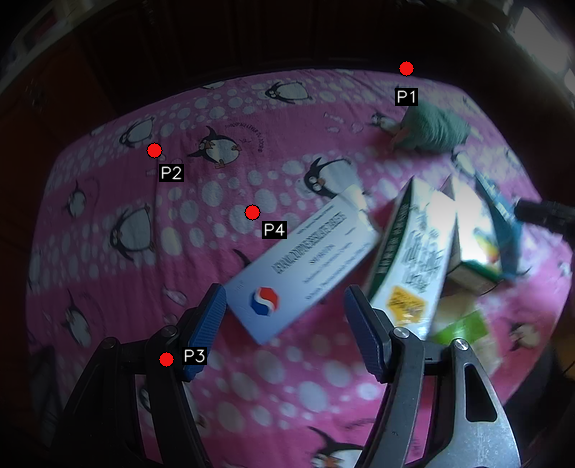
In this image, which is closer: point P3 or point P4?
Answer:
Closer: point P3
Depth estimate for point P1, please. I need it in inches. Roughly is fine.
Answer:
Depth: 42 in.
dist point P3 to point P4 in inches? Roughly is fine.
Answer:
It comes to 5 in.
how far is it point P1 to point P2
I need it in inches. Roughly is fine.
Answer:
68 in
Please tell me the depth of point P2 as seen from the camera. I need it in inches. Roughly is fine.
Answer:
I'd say 8 in.
